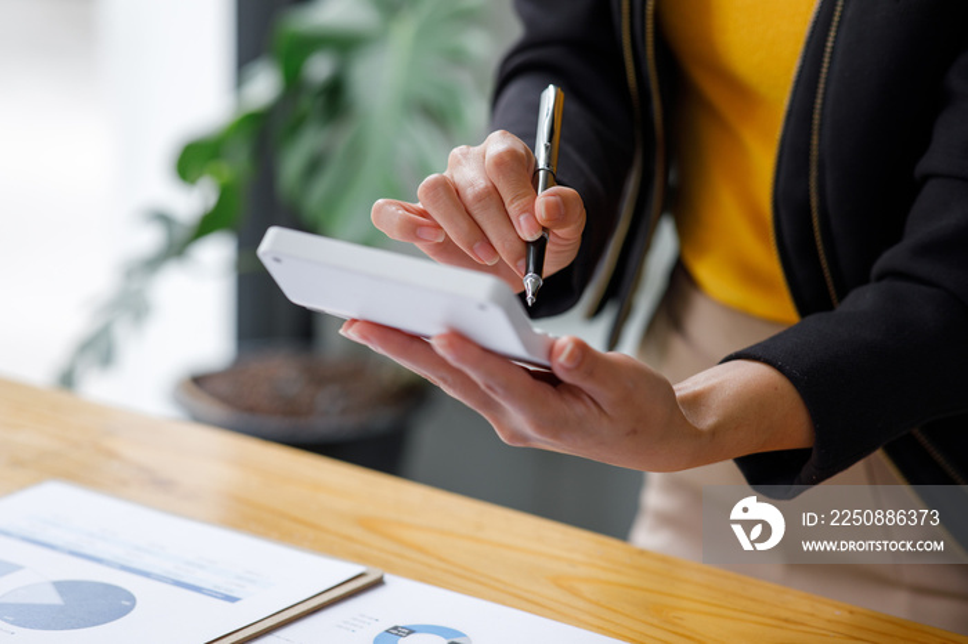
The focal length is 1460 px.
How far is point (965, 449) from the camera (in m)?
0.866
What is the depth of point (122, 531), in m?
0.813
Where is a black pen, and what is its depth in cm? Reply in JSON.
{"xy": [544, 181], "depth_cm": 84.0}
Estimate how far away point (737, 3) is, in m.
0.940
